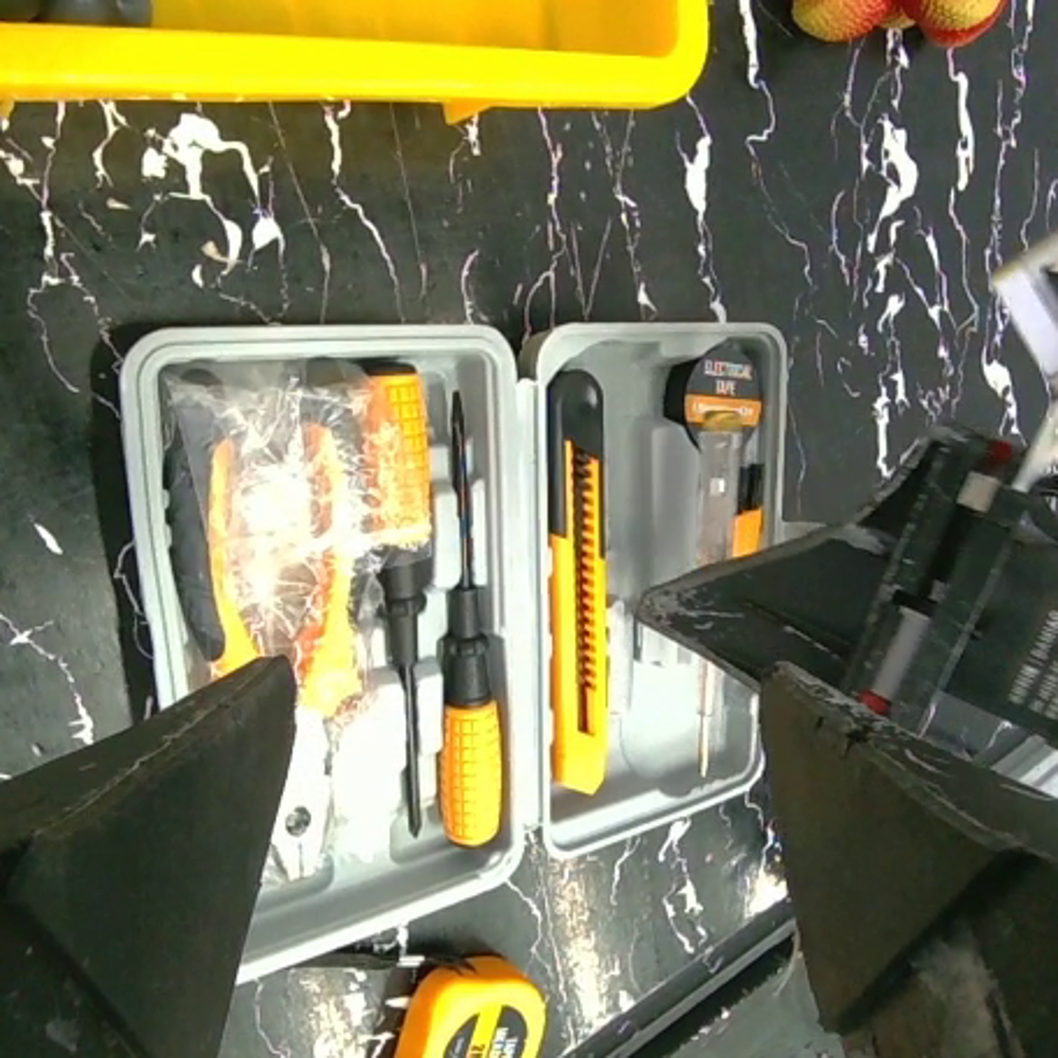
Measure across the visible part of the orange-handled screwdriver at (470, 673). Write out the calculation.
Real span ≈ 13.1 cm
Edges: (470, 476), (470, 845)
Apparent span = 845 - 476 = 369 px
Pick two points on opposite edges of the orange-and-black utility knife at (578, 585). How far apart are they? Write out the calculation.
Real span ≈ 15.9 cm
Edges: (575, 369), (581, 792)
Apparent span = √((581 - 575)² + (792 - 369)²) = 423 px
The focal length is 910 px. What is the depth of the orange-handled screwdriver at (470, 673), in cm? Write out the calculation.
Distance from the camera = focal length · real span / apparent span = 910 · 13.1 / 369 = 32.3 cm
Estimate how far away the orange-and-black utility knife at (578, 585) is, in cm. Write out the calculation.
Distance from the camera = focal length · real span / apparent span = 910 · 15.9 / 423 = 34.2 cm
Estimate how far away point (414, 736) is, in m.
0.31
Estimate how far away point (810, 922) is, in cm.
11.9
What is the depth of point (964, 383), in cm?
47.6
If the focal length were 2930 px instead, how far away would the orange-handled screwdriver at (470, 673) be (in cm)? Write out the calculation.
Distance from the camera = focal length · real span / apparent span = 2930 · 13.1 / 369 = 104.0 cm
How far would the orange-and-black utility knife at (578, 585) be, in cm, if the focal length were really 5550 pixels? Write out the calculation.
Distance from the camera = focal length · real span / apparent span = 5550 · 15.9 / 423 = 208.6 cm
